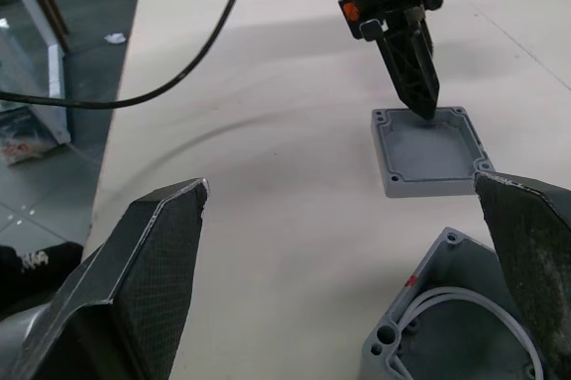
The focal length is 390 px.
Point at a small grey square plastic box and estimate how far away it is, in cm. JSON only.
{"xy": [428, 158], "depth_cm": 25.8}
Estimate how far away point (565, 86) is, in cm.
32.5
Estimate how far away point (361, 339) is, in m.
0.183
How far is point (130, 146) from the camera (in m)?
0.284
